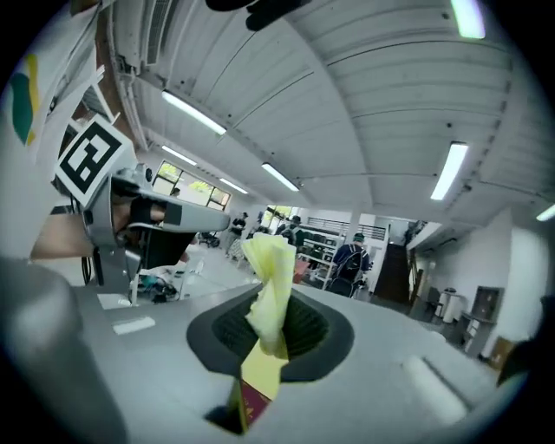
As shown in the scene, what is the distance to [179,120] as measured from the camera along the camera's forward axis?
6.763 ft

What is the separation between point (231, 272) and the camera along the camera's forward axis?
2921 millimetres

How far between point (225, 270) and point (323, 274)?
7.860ft

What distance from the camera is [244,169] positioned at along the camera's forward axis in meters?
3.56

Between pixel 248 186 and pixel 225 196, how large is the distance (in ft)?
5.13

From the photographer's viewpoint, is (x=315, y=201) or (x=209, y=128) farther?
(x=315, y=201)

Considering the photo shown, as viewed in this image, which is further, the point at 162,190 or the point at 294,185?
the point at 162,190

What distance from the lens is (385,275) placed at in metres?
3.72

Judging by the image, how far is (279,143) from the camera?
2211 millimetres

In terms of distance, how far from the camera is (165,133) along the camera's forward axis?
2.60m

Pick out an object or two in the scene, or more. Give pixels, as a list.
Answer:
- maroon book [251, 404]
- cloth [270, 311]

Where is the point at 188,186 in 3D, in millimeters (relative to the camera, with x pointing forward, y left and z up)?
(4544, 3453, 1285)

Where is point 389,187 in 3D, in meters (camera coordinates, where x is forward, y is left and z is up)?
(2.086, -2.288, 0.632)

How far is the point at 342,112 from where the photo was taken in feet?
3.51

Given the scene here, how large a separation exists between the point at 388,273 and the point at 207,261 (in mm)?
6000

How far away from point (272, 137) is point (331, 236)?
2691mm

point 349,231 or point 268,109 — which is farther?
point 349,231

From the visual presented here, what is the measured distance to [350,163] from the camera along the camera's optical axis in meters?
2.02
